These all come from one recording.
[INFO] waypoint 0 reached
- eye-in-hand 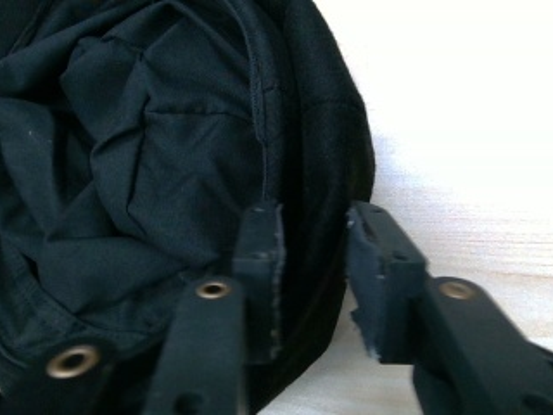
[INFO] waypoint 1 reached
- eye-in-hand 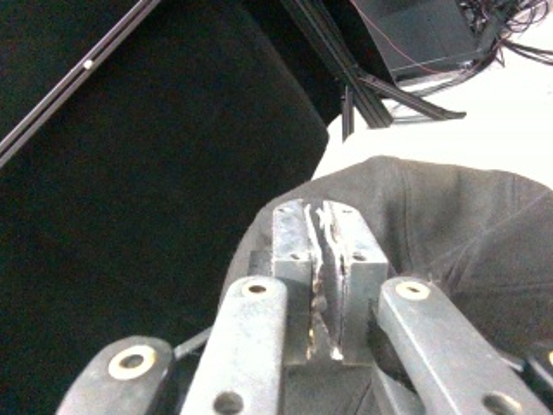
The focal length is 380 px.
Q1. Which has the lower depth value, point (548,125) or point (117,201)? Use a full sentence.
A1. Looking at point (548,125) and point (117,201), what sits nearer the lens is point (548,125).

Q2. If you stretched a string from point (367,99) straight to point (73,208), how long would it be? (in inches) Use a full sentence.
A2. The real-world distance between point (367,99) and point (73,208) is approximately 47.8 inches.

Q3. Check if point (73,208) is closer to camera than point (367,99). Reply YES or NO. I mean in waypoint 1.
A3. YES

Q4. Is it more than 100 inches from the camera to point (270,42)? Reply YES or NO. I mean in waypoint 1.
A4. NO

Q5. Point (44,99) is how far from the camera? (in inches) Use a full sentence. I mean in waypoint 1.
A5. Seen from the camera, point (44,99) lies at a depth of 40.6 inches.

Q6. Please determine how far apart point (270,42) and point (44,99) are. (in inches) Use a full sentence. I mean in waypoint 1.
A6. Measured in 3D, the distance from point (270,42) to point (44,99) is 33.9 inches.

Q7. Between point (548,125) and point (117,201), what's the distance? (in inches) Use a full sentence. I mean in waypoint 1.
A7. The estimated distance from point (117,201) to point (548,125) is 44.3 inches.

